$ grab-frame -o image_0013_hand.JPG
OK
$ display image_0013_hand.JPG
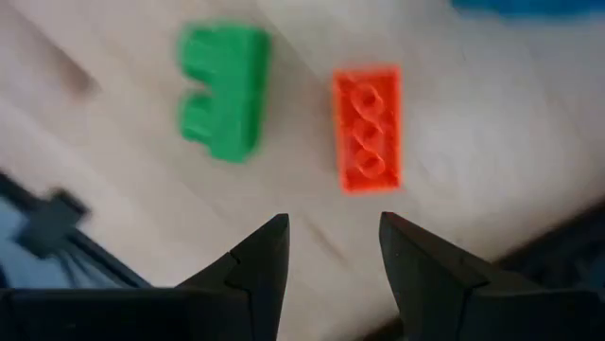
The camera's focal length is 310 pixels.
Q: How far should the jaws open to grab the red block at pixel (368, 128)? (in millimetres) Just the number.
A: 34
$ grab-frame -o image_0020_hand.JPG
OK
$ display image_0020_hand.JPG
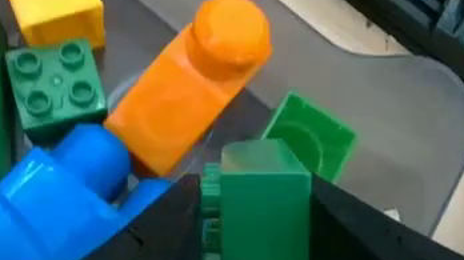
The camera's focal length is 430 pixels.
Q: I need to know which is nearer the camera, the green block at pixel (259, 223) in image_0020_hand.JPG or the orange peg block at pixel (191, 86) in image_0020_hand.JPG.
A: green block
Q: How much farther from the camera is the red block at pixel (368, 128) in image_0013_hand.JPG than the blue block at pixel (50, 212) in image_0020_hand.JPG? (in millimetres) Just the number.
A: 21
